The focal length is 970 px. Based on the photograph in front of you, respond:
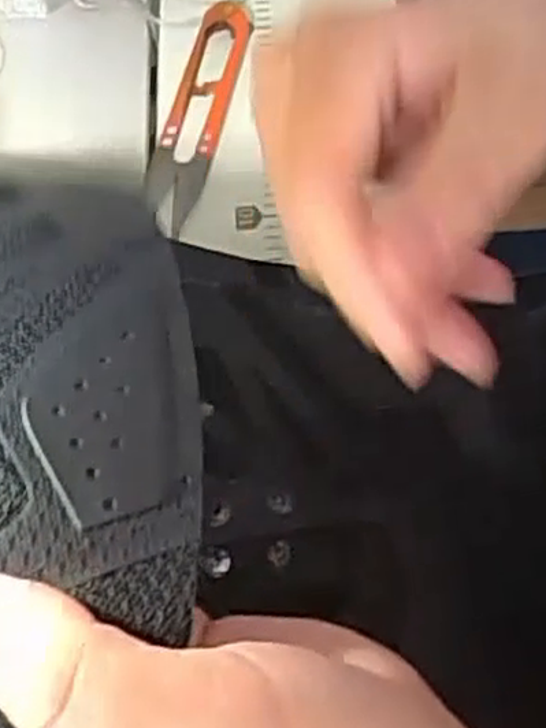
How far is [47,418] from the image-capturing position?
8.14 inches

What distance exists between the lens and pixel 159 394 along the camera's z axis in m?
0.22

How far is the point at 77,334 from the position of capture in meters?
0.22

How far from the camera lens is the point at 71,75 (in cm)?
42.5

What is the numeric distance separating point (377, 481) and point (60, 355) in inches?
5.63

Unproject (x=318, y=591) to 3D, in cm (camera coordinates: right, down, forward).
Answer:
(1.4, 6.8, 32.0)

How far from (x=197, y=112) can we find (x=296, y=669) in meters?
0.28

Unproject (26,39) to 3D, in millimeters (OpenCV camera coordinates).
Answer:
(-114, -150, 429)

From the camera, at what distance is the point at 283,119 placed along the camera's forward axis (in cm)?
20.9

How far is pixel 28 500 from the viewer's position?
0.655 feet

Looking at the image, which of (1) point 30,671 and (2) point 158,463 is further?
(2) point 158,463

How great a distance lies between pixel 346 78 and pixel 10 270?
0.09 metres

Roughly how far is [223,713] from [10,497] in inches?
2.28

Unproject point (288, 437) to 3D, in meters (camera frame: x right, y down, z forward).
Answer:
(0.005, 0.022, 0.327)

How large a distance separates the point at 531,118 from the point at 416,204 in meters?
0.04

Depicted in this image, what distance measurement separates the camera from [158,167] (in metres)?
0.41

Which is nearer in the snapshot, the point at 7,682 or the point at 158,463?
the point at 7,682

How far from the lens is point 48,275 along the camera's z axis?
0.757ft

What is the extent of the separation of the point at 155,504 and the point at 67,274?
0.06 meters

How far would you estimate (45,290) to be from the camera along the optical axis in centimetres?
22.7
